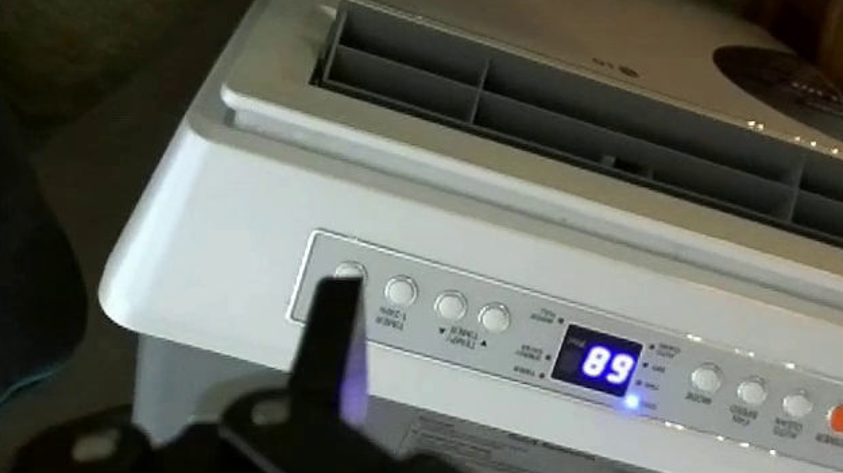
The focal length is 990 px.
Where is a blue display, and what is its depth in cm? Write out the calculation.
Location: (596, 356)
Edge pixels: (559, 350), (634, 371)
Size in pixels = √((634 − 559)² + (371 − 350)²) = 78 px
True size ≈ 4.0 cm
Depth = focal length × true size / size in pixels = 990 × 4.0 / 78 = 50.8 cm
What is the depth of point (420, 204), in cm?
47.4
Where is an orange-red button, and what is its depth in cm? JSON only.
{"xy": [842, 417], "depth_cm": 50.9}
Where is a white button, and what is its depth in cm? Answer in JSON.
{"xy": [398, 293], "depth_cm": 48.2}
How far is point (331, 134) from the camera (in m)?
0.479
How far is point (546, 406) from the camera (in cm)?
49.8
